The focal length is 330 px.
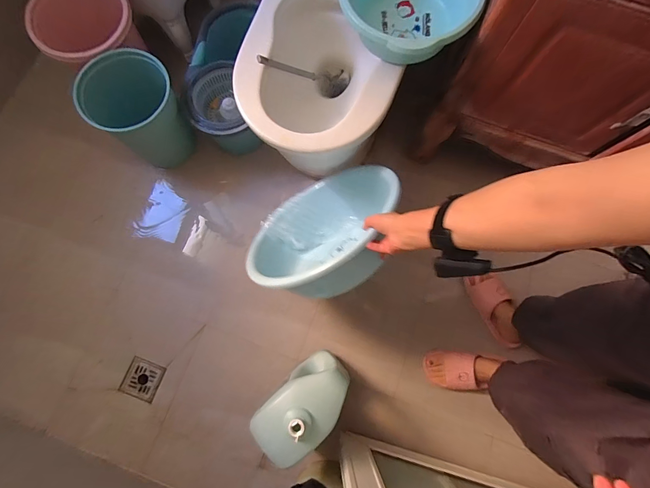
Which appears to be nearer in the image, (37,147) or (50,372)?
(50,372)

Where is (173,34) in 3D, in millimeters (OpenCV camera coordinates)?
(-516, -714, 1112)

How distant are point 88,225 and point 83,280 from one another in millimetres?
227

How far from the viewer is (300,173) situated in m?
1.10

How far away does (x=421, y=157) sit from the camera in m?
1.02

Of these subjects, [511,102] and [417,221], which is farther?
[511,102]

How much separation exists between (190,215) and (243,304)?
0.34 meters

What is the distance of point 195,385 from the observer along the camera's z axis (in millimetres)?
963

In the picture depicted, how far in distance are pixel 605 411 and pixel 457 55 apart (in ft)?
2.58

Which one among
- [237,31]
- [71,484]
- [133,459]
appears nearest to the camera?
[71,484]

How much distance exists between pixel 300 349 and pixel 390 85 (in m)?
0.76

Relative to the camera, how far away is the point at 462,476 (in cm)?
83.4

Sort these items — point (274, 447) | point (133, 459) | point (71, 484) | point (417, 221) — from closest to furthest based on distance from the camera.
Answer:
point (417, 221) < point (274, 447) < point (71, 484) < point (133, 459)

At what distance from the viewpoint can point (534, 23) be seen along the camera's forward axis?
0.58 m

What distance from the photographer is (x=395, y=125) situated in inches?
38.19

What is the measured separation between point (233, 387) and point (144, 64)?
3.056 ft

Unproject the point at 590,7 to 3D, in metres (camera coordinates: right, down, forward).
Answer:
(0.431, -0.384, 0.530)

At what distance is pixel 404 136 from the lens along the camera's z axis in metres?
0.99

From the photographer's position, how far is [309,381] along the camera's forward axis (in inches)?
27.51

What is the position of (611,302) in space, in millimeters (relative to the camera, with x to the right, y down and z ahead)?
(508, 104, 578)

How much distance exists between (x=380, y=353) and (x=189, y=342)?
0.59 metres

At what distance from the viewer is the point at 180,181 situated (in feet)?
3.56
